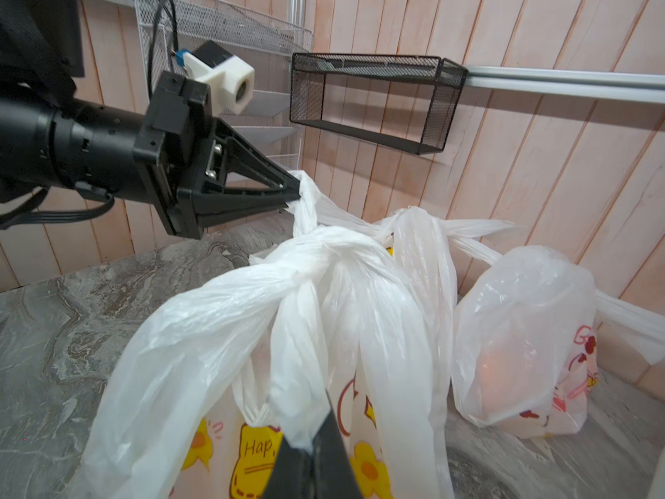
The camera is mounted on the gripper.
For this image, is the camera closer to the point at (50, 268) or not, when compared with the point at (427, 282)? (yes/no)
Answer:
no
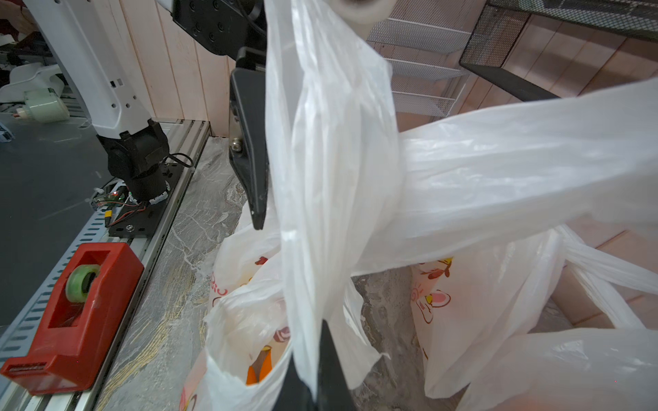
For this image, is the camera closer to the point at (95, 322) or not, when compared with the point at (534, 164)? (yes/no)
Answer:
no
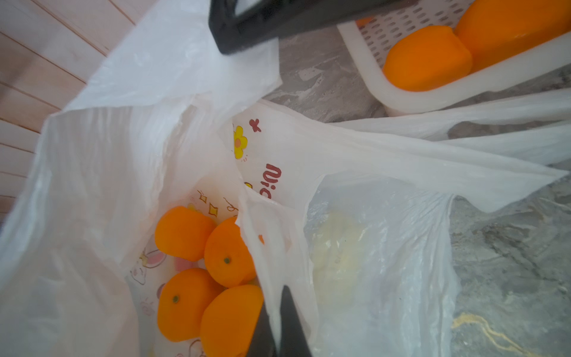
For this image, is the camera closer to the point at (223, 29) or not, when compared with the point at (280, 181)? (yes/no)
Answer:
yes
